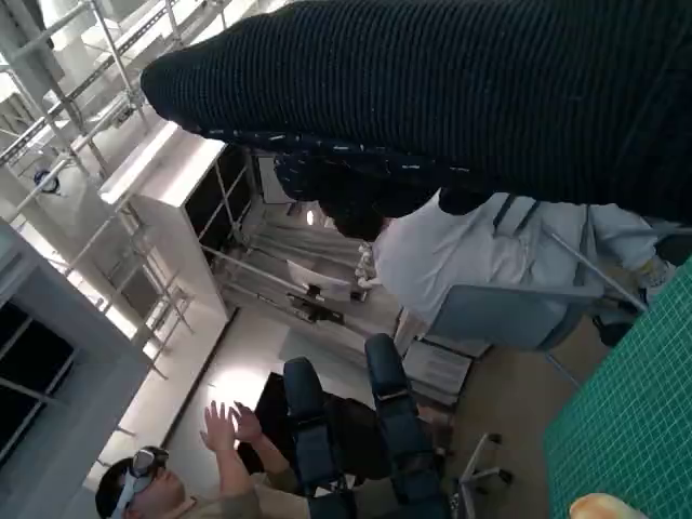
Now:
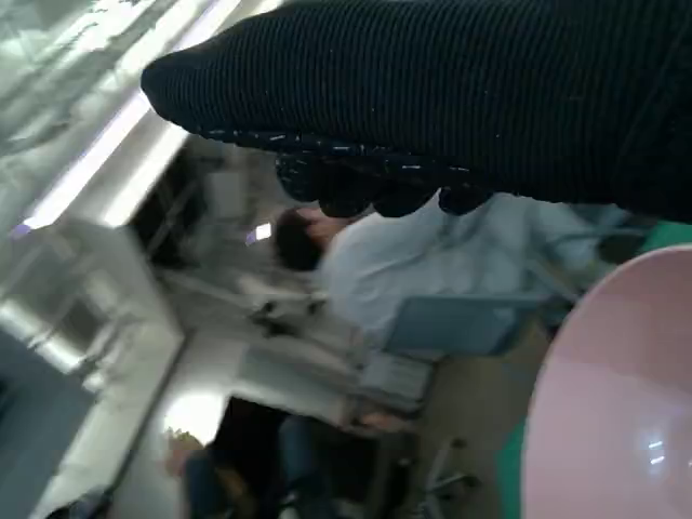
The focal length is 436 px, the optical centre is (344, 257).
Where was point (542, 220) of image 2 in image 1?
[597, 216]
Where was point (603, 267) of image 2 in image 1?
[663, 266]
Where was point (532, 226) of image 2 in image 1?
[587, 221]
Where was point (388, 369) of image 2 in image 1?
[427, 360]
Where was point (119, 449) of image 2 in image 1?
[167, 416]
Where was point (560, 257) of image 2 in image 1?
[616, 254]
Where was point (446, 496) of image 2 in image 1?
[480, 489]
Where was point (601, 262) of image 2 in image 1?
[661, 261]
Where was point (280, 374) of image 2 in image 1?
[320, 358]
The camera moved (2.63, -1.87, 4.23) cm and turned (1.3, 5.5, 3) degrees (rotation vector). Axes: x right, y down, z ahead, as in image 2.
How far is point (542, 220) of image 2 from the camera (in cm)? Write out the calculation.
Same point in image 1: (597, 216)
Lens distortion: small
With the camera's turn undone = (597, 216) rotated by (-1.3, -5.5, -3) degrees = (541, 216)
Disparity in y = 216 - 220 = -4 px, too small to triangulate
Estimated depth ≈ 145.4 cm
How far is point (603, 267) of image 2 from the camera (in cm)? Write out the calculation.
Same point in image 1: (663, 266)
Lens distortion: small
With the camera's turn undone = (663, 266) rotated by (-1.3, -5.5, -3) degrees = (603, 260)
Disparity in y = 260 - 267 = -7 px, too small to triangulate
Estimated depth ≈ 138.8 cm
